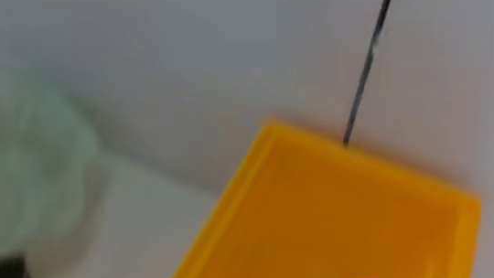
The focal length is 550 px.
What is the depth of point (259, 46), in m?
0.360
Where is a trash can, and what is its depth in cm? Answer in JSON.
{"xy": [309, 240], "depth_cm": 42.4}
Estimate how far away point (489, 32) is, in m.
0.292
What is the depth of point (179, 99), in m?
0.426
